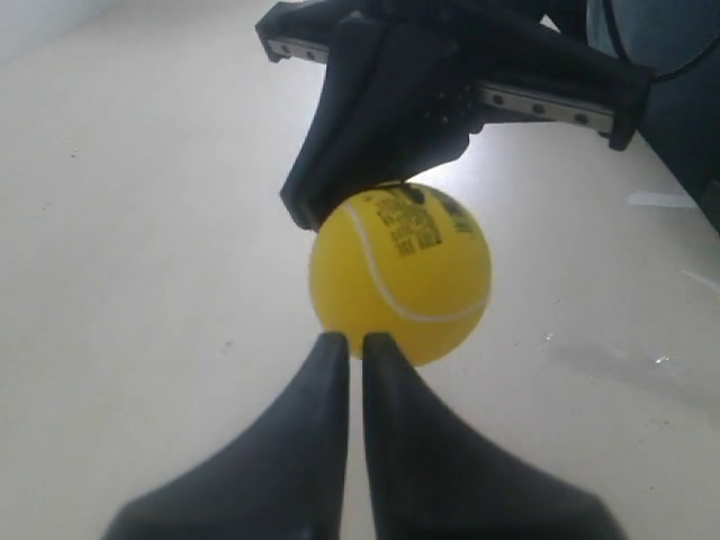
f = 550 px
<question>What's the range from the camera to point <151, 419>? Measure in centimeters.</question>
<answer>about 29.6 cm</answer>
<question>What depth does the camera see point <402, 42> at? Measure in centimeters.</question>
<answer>about 19.3 cm</answer>
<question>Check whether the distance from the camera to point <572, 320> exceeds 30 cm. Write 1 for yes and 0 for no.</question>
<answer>1</answer>
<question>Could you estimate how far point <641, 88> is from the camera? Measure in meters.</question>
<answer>about 0.177 m</answer>
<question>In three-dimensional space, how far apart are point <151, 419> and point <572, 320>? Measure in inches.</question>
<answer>about 10.3 in</answer>
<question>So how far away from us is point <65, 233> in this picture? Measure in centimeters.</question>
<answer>about 41.5 cm</answer>
